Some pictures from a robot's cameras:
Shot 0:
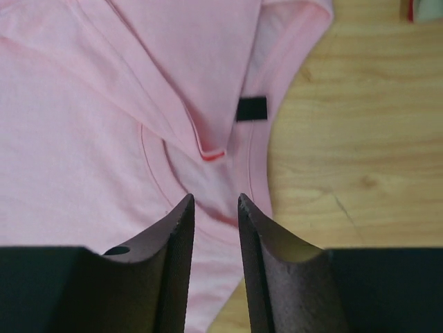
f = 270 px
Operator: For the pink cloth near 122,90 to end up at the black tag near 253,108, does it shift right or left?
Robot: Right
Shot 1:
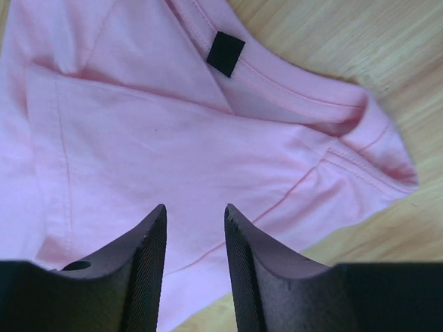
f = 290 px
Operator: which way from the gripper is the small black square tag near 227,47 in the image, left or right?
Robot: Right
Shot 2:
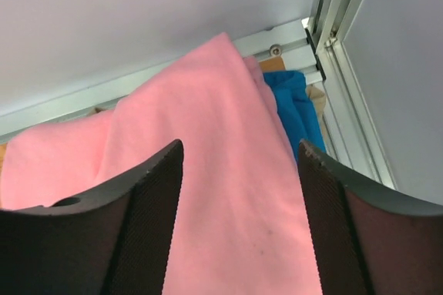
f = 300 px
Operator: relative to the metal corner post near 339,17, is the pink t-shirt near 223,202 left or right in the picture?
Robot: Left
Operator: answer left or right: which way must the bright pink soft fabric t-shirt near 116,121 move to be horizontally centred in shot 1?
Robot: Right
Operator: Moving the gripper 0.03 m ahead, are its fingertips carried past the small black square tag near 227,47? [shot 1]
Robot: No
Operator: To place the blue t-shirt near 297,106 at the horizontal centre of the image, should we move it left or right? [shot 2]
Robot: Left
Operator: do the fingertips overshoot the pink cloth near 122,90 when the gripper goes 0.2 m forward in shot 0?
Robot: Yes
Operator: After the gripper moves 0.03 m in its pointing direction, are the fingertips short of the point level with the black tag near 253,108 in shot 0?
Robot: Yes
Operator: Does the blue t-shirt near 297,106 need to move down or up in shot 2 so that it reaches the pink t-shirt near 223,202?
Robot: Down
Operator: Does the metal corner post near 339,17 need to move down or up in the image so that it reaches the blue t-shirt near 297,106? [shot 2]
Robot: Down
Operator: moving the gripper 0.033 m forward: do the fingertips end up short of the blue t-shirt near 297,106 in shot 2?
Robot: Yes
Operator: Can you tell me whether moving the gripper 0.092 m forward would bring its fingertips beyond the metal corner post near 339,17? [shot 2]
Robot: No
